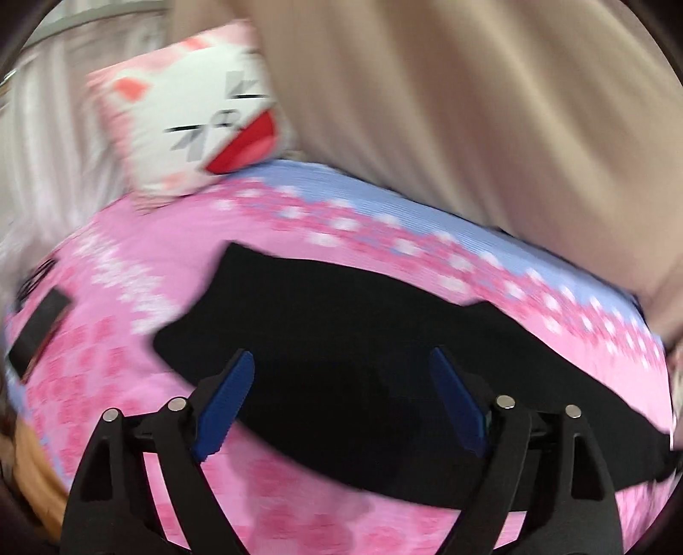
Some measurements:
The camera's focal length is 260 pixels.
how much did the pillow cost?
can't tell from the photo

Depth to the pink flowered bedspread located at [128, 307], please. [centimeters]
22.9 cm

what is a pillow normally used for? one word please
resting

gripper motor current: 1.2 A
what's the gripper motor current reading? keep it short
1.2 A

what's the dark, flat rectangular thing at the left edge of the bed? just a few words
looks like a smartphone

